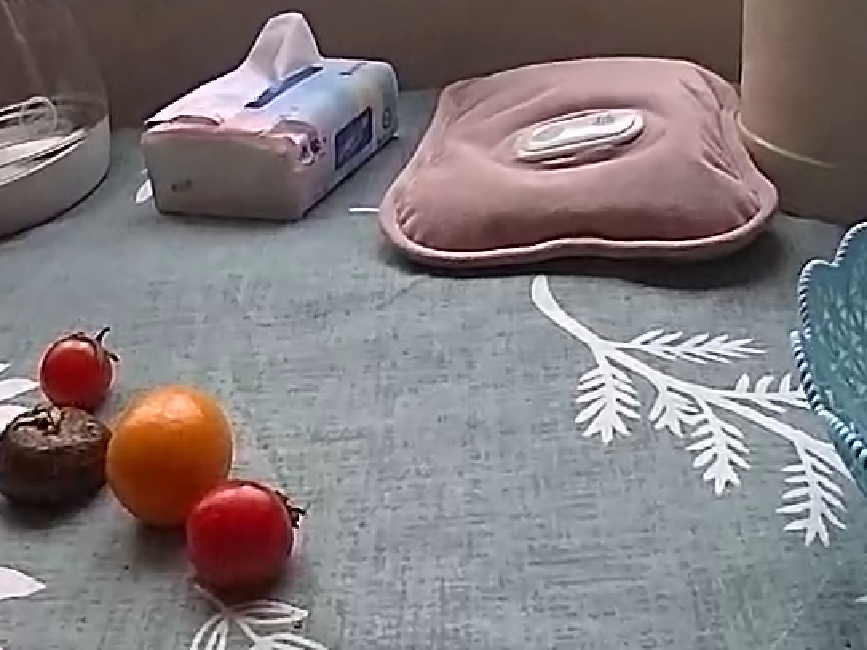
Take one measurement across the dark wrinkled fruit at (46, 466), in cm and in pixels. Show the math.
Real span ≈ 3.3 cm
Edges: (42, 507), (53, 408)
Span in the image = sqrt((53 - 42)^2 + (507 - 408)^2) = 100 px
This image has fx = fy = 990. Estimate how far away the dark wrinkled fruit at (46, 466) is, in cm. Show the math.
Distance from the camera = focal length * real span / span in the image = 990 * 3.3 / 100 = 32.7 cm
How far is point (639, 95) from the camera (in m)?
0.447
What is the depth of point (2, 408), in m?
0.360
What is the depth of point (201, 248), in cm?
44.9
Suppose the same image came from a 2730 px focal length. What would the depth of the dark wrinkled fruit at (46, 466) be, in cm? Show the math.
Distance from the camera = focal length * real span / span in the image = 2730 * 3.3 / 100 = 90.1 cm
